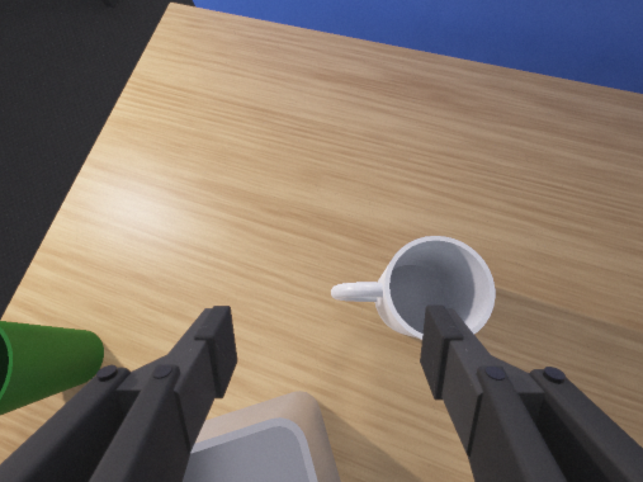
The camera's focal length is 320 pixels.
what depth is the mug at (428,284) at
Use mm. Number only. 286
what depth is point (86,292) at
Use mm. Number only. 321
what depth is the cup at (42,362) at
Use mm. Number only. 236
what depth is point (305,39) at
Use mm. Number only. 371
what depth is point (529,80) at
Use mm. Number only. 330
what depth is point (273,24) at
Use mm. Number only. 381
